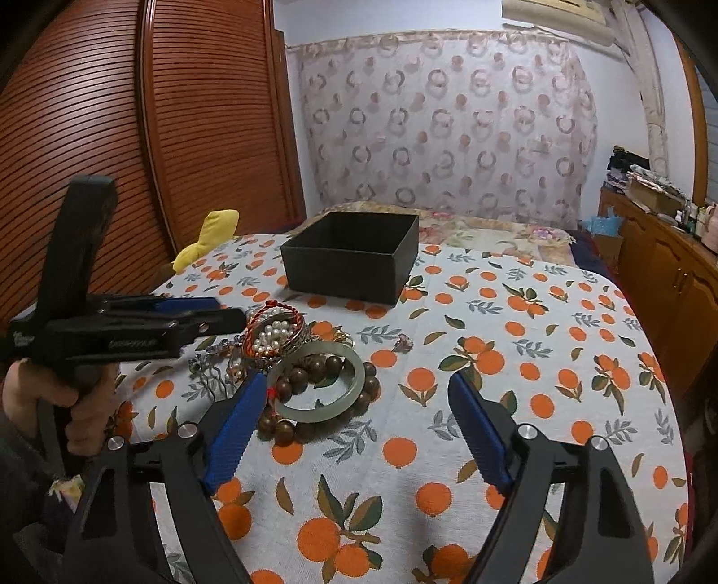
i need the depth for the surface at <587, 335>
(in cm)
20.7 cm.
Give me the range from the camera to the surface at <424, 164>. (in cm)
187.0 cm.
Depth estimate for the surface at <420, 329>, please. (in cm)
24.7 cm.
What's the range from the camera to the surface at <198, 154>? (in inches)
30.7 in.
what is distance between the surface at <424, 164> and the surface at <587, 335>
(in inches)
79.0 in.
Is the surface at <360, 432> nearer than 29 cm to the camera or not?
Yes.
